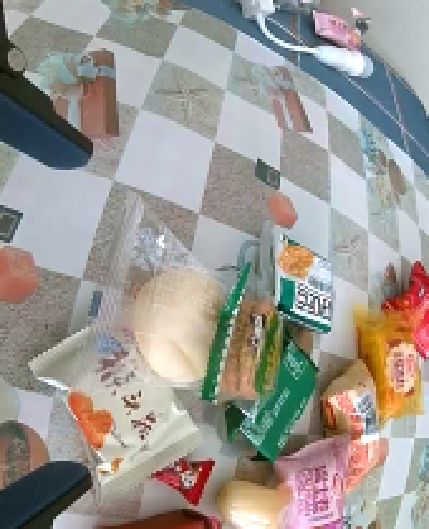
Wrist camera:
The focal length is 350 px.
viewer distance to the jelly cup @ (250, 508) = 6.5 in.
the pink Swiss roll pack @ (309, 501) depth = 7.3 in.
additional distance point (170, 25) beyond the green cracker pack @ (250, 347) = 4.9 in.
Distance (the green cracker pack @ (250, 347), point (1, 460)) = 5.6 in.
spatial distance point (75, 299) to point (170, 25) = 10.8 in.
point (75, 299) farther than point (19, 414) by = 1.3 in.
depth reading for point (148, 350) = 6.1 in.
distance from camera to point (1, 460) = 5.2 in.
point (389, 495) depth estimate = 10.7 in.
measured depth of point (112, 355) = 6.3 in.
